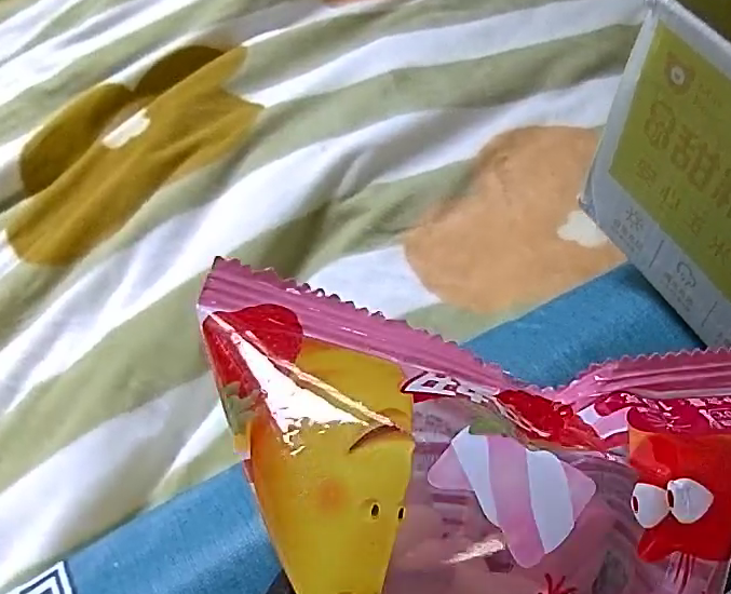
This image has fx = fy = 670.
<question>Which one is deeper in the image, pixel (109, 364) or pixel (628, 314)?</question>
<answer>Pixel (109, 364).</answer>
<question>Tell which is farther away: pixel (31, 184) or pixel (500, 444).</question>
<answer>Pixel (31, 184).</answer>
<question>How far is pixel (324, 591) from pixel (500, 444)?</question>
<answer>1.3 inches.</answer>
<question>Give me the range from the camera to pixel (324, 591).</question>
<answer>3.5 inches.</answer>
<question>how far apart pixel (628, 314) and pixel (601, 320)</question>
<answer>0.5 inches.</answer>
